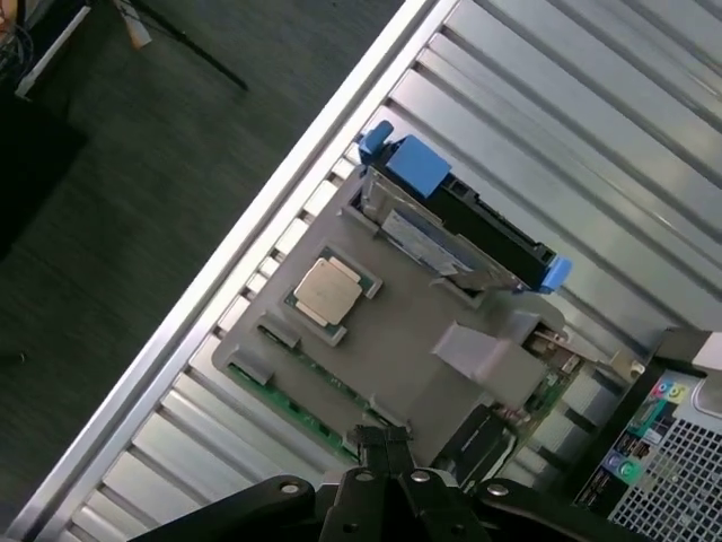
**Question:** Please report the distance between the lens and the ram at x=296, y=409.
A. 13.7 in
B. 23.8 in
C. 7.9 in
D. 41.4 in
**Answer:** A.

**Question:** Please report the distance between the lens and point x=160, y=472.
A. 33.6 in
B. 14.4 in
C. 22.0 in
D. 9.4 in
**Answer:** B.

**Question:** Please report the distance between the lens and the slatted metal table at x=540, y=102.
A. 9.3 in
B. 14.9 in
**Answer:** B.

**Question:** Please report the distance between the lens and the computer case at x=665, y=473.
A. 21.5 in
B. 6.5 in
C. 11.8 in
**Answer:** C.

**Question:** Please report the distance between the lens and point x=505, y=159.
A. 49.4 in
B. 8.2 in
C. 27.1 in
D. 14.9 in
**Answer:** D.

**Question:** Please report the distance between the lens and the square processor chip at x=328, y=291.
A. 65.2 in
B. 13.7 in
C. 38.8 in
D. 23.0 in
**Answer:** B.

